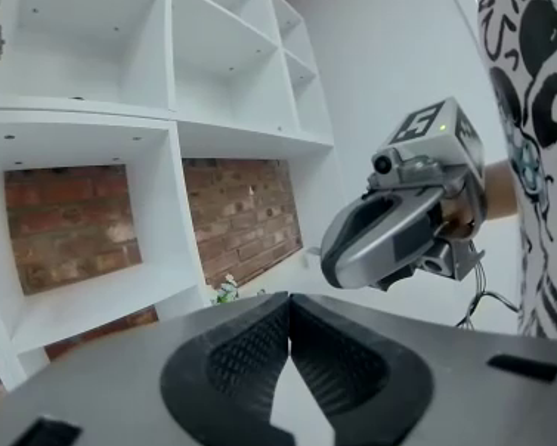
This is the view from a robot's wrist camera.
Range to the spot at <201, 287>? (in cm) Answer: About 34.5 centimeters.
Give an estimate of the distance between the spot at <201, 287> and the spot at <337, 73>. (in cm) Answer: About 123.4 centimeters.
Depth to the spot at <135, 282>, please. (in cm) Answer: About 35.6 centimeters.
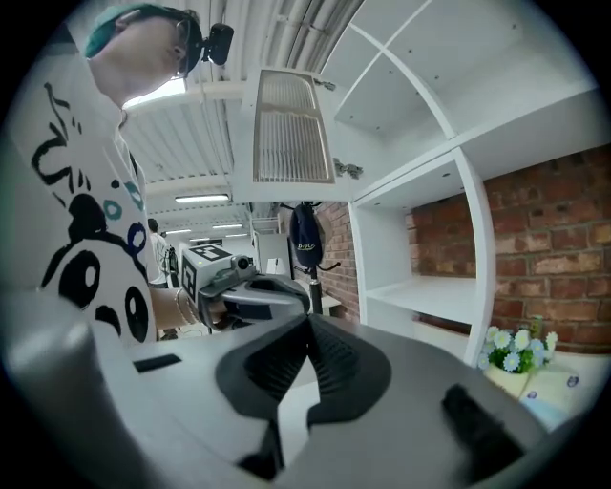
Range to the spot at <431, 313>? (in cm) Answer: About 19.3 centimeters.
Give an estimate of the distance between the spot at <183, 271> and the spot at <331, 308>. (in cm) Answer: About 112.0 centimeters.
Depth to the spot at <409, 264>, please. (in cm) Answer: About 43.1 centimeters.
